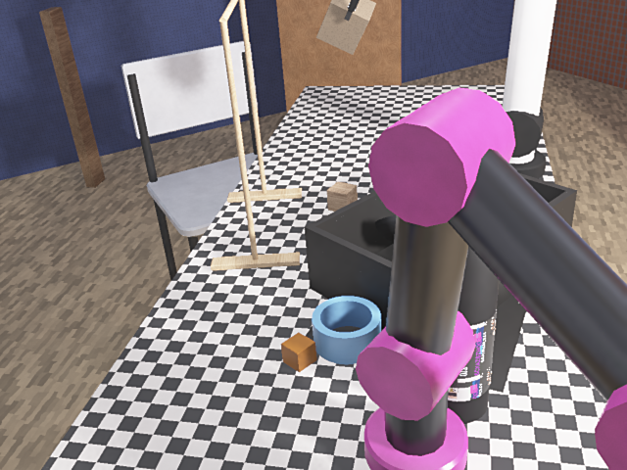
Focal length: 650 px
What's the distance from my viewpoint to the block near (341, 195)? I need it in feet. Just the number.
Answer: 4.3
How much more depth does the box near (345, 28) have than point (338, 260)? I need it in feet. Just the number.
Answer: 1.2
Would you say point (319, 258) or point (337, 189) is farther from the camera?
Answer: point (337, 189)
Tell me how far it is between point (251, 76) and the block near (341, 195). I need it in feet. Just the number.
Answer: 1.0
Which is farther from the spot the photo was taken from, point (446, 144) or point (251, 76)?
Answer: point (251, 76)
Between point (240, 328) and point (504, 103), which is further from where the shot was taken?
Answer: point (504, 103)
